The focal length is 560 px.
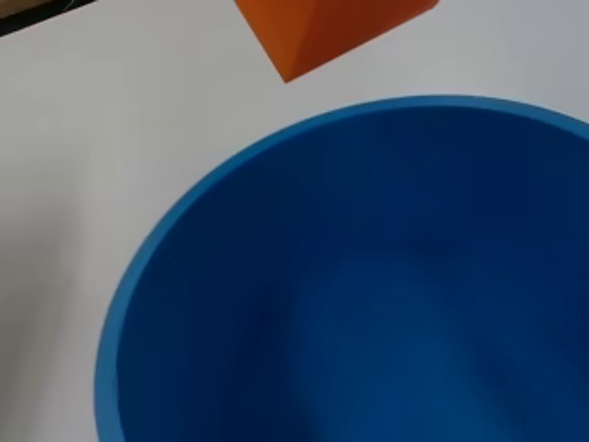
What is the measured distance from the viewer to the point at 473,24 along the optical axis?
40.1 centimetres

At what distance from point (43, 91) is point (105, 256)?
0.231 m

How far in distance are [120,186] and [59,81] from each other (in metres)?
0.177

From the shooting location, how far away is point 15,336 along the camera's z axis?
310 mm

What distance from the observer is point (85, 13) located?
1.891 feet

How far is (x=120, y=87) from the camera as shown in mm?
462

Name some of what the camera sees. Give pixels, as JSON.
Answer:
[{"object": "block", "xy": [337, 28]}]

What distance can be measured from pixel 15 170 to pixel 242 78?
0.596ft

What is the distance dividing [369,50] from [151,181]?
18.4 centimetres

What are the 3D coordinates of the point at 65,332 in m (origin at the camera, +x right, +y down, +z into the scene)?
(-0.125, 0.060, 0.304)

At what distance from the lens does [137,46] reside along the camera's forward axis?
0.503m

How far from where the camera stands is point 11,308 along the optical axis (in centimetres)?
32.5

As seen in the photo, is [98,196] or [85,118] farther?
[85,118]

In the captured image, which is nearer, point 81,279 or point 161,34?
point 81,279

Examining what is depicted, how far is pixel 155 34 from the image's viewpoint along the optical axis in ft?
1.676

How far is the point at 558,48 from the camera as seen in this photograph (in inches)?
14.24

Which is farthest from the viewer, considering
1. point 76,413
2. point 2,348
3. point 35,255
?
point 35,255

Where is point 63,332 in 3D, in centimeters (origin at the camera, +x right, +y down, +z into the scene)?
(-12.6, 6.0, 30.4)
